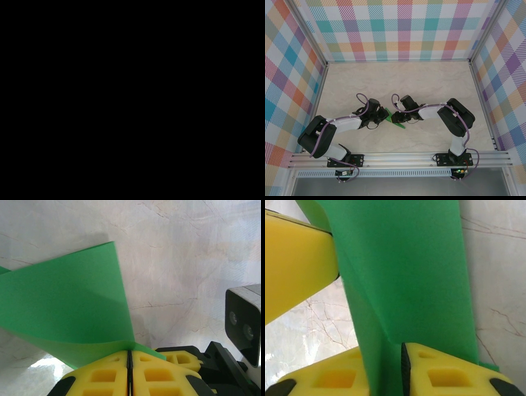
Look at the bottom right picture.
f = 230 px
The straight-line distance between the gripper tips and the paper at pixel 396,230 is 2 inches.
